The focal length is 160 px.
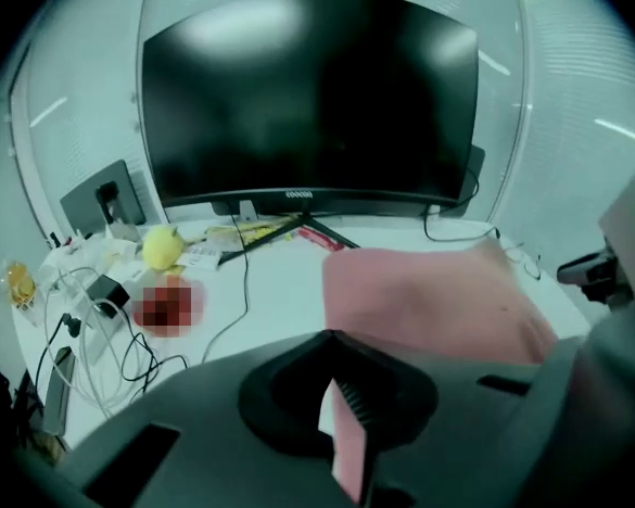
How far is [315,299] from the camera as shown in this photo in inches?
9.34

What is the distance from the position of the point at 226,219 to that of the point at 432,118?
51.7 centimetres

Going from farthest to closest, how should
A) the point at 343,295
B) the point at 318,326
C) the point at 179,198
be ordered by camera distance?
the point at 179,198 > the point at 343,295 > the point at 318,326

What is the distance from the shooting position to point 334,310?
21.6 centimetres

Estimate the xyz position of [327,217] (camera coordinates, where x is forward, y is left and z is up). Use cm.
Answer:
(43.4, -2.6, 9.8)

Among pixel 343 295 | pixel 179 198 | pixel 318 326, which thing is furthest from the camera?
pixel 179 198

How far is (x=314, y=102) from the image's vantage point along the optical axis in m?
0.18

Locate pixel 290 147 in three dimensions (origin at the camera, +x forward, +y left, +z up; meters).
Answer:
(0.223, 0.043, 0.163)

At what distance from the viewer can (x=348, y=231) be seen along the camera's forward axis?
0.39m

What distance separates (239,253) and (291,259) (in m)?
0.10

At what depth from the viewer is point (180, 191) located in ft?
0.85

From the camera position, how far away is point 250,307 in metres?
0.22

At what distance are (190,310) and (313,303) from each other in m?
0.19

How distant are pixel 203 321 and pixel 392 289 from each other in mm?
282

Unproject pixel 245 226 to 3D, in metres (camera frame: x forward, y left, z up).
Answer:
(0.363, 0.166, 0.064)

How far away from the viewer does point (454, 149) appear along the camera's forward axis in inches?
7.97

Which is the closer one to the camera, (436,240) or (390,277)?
(390,277)

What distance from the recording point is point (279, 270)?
0.28 metres

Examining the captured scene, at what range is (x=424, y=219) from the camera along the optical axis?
1.418 feet

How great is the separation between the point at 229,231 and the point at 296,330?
0.849ft

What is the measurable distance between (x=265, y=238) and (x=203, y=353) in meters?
0.23

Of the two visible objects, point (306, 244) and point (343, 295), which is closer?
point (343, 295)
